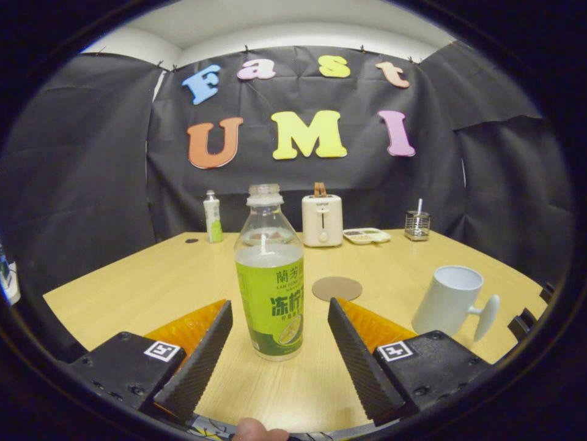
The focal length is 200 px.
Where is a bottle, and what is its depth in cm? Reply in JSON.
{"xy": [268, 247], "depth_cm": 14.9}
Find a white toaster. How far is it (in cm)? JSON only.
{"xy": [322, 207], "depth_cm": 55.7}
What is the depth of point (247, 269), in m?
0.15
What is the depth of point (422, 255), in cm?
43.4
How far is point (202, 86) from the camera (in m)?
0.83
